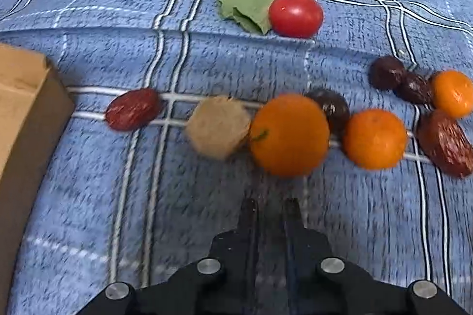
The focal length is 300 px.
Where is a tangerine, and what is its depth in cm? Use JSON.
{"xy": [289, 129], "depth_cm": 12.0}
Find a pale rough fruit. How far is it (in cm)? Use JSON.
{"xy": [218, 124], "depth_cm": 13.0}
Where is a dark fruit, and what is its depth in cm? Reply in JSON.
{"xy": [442, 140], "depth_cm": 14.6}
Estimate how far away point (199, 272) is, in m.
0.072
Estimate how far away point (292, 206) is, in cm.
11.4
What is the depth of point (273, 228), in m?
0.130
